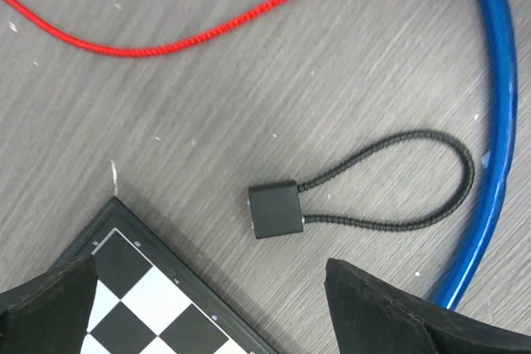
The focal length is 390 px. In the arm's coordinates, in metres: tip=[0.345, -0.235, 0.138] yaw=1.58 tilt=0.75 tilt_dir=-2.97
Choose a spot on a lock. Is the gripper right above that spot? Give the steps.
Lock: pixel (275, 209)
Going straight down, the gripper lands at: (238, 218)
Gap right in the image ≈ 0.026 m
Gap up in the image ≈ 0.009 m
Image right, in the arm's axes = (cos(yaw), sin(yaw)) = (cos(1.58), sin(1.58)) = (-0.009, 1.000)
Image up, in the arm's axes = (-sin(yaw), cos(yaw)) = (-1.000, -0.009)
Move = gap right · image right + gap up · image up = 0.026 · (-0.009, 1.000) + 0.009 · (-1.000, -0.009) = (-0.009, 0.026) m
Target = tip + move = (0.345, -0.235) + (-0.009, 0.026) = (0.336, -0.209) m
Distance to move = √((-0.009)² + 0.026²) = 0.028 m
Lined up (within 0.02 m)? 0.028 ≥ 0.02, so no
